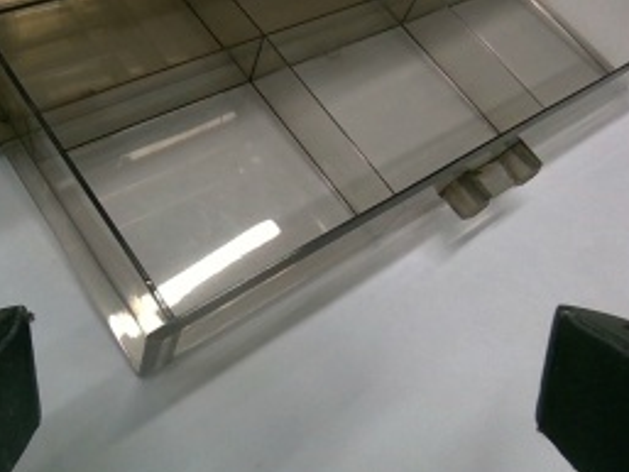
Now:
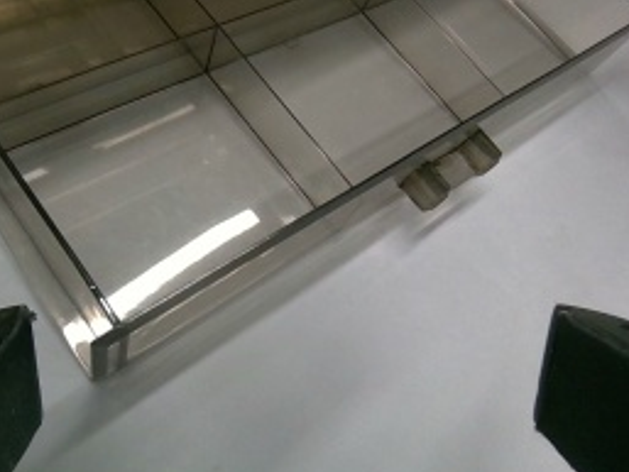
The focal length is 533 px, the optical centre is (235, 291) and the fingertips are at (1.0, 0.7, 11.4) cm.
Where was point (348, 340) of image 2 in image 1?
[386, 343]
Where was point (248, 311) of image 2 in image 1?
[289, 313]
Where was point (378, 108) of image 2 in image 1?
[417, 118]
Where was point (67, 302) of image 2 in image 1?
[115, 298]
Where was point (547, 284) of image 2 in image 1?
[585, 295]
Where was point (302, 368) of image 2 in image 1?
[340, 369]
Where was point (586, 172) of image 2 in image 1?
[627, 183]
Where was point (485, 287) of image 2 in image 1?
[524, 295]
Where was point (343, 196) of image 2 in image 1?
[384, 204]
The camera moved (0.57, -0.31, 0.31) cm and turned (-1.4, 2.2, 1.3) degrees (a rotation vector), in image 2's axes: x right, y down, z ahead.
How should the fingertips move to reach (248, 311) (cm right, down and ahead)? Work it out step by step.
Same point in image 1: (289, 313)
Lens distortion: small
With the camera's turn undone = (289, 313) rotated by (1.4, -2.2, -1.3) degrees = (269, 299)
Parallax in x = 269 - 248 = 21 px
Pixels from centre = 269 - 235 = 34 px
Depth = (focal length * move right - pixels from centre * move ahead) / parallax = (533 * 0.57 - 34 * 0.31) / 21 = (303.81 - 10.54) / 21 = 293.27 / 21 = 14.0 cm
Right of the camera = (x - centre x) * depth / focal length = (248 - 235) * 14.0 / 533 = 0.3 cm
Down from the camera = (y - centre y) * depth / focal length = (311 - 291) * 14.0 / 533 = 0.5 cm
From the fingertips = (right, down, depth) - fingertips = (0.3, 0.5, 14.0) - (1.0, 0.7, 11.4) = (-0.7, -0.2, 2.6) cm
Between the fingers? no
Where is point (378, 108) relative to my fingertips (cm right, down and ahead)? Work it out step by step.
Same point in image 1: (417, 118)
Lens distortion: small
With the camera's turn undone = (417, 118) rotated by (1.4, -2.2, -1.3) degrees = (392, 102)
Parallax in x = 392 - 378 = 14 px
Pixels from centre = 392 - 235 = 157 px
Depth = (focal length * move right - pixels from centre * move ahead) / parallax = (533 * 0.57 - 157 * 0.31) / 14 = (303.81 - 48.67) / 14 = 255.14 / 14 = 18.2 cm
Right of the camera = (x - centre x) * depth / focal length = (378 - 235) * 18.2 / 533 = 4.9 cm
Down from the camera = (y - centre y) * depth / focal length = (108 - 291) * 18.2 / 533 = -6.2 cm
From the fingertips = (right, down, depth) - fingertips = (4.9, -6.2, 18.2) - (1.0, 0.7, 11.4) = (3.9, -6.9, 6.8) cm
Between the fingers? no
